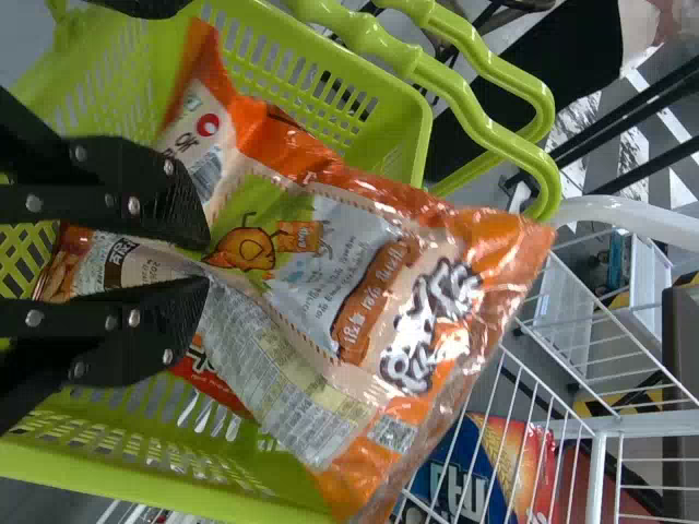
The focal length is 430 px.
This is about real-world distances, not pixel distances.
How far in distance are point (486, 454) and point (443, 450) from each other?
38 mm

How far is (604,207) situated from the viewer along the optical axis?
0.925 ft

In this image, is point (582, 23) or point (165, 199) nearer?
point (165, 199)

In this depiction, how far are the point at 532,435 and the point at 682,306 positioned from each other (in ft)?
3.365

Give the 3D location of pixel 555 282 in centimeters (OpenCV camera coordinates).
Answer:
(99.3, 11.3, 212.0)

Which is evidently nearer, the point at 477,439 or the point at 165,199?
the point at 165,199

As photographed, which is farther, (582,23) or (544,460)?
(582,23)

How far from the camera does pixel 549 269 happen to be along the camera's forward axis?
213.6 cm

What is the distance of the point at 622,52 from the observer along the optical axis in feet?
3.950

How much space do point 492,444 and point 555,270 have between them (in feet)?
6.480

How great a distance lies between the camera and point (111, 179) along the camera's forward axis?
11.9cm

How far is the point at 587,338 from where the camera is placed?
208.1 centimetres

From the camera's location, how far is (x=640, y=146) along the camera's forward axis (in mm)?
3833

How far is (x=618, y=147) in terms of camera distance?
3.528 m

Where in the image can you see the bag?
(351, 284)

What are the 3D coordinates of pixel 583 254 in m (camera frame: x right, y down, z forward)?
(1.332, -0.027, 2.486)

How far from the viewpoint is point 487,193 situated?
2.224 metres

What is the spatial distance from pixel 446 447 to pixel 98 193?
0.380 meters
